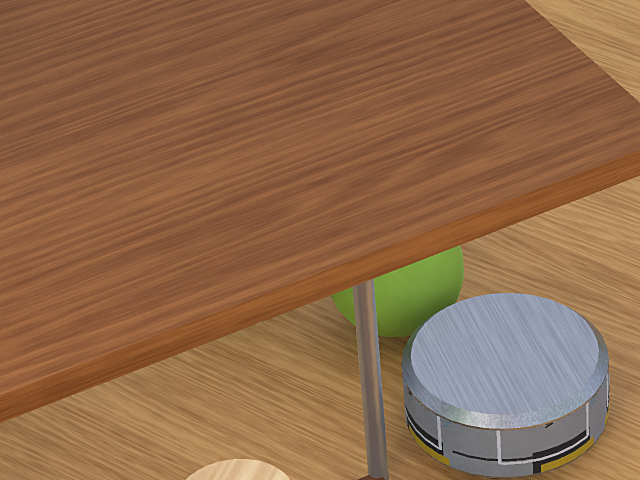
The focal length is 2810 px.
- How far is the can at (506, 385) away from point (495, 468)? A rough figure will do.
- ~34mm
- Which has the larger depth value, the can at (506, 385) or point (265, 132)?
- the can at (506, 385)
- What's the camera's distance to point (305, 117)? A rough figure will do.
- ~822mm
